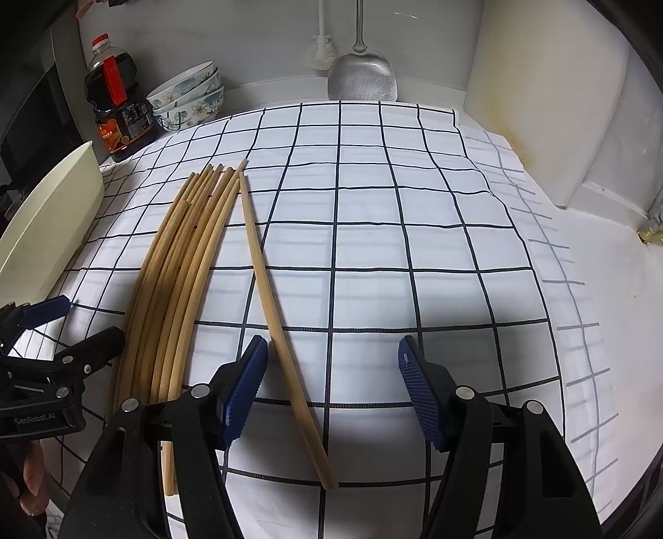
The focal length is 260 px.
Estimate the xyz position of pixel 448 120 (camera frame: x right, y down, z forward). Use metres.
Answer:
(0.140, -0.198, 0.241)

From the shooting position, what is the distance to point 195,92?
0.233 m

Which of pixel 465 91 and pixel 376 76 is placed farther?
pixel 465 91

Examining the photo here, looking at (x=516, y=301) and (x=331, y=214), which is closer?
(x=516, y=301)

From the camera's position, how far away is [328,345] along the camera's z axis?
126 millimetres

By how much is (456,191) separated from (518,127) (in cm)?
18.2

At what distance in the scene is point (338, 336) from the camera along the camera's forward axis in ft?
0.422

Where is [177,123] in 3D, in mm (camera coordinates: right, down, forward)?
(-220, -227, 259)

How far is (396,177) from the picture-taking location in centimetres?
19.7

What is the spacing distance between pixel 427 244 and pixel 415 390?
0.331ft

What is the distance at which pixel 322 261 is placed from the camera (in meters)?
0.155

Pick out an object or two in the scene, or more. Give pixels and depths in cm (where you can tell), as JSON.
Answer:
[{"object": "pale cutting board", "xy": [551, 83]}, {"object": "cream oval bowl", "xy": [54, 220]}, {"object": "metal spatula", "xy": [363, 79], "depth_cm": 24.8}, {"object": "cloth", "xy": [414, 249], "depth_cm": 15.7}]

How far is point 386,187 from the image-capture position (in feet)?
0.622

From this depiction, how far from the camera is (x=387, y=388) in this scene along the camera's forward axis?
0.113 meters

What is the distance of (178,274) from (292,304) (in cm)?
8.5

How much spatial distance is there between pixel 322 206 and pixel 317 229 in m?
0.024

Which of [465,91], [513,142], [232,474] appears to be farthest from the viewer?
[465,91]

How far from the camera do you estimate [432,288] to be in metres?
0.141
